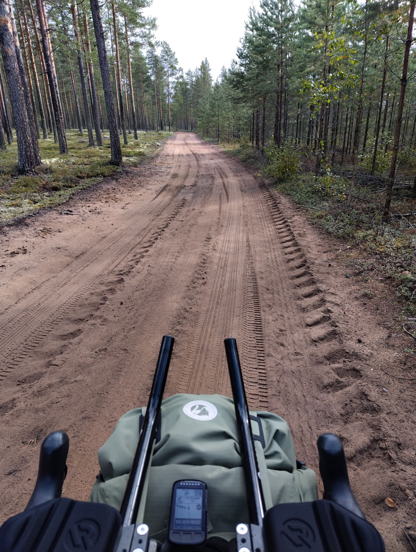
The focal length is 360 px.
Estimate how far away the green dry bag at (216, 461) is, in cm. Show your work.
Edges: (90, 492), (317, 487)
Physical span ≈ 38.2 cm
Span in the image = sqrt((317 - 90)^2 + (492 - 487)^2) = 227 px
Distance from the camera = focal length * physical span / span in the image = 360 * 38.2 / 227 = 60.6 cm
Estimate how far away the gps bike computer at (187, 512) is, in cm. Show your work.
Edges: (187, 479), (187, 545)
Physical span ≈ 8.8 cm
Span in the image = 545 - 479 = 66 px
Distance from the camera = focal length * physical span / span in the image = 360 * 8.8 / 66 = 48.0 cm
